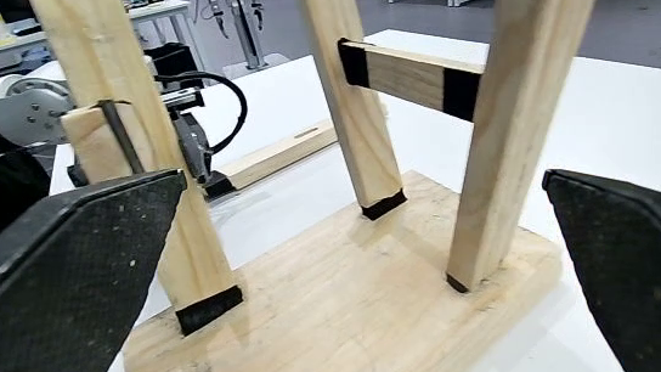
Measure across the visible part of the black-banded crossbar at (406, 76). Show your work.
Actual size ~ 2.4 cm
Endpoints: (402, 97), (411, 52)
Apparent size = sqrt((411 - 402)**2 + (97 - 52)**2) = 46 px
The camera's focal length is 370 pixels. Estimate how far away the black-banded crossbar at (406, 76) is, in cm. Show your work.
Distance = focal length * actual size / apparent size = 370 * 2.4 / 46 = 19.3 cm
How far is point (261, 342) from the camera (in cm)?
20.5
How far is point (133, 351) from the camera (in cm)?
21.7
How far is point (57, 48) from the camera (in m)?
0.173
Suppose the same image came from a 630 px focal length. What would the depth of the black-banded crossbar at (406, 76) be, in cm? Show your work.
Distance = focal length * actual size / apparent size = 630 * 2.4 / 46 = 32.9 cm
